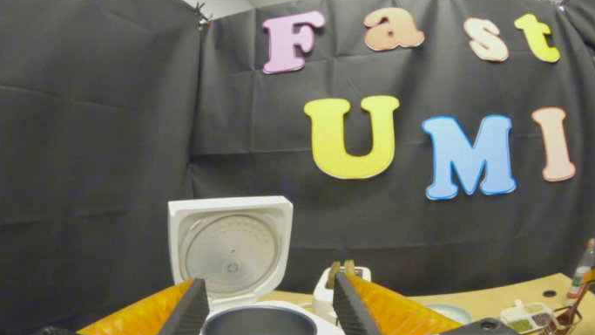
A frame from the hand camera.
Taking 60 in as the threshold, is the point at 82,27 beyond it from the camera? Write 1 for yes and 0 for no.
0
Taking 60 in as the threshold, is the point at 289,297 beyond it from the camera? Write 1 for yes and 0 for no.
0
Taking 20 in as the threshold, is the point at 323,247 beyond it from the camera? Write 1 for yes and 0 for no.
1
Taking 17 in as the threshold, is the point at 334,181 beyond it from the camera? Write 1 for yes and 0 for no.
1
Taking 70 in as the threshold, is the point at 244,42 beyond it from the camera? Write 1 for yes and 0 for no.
0
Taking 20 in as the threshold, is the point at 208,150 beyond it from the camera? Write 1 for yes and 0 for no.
1
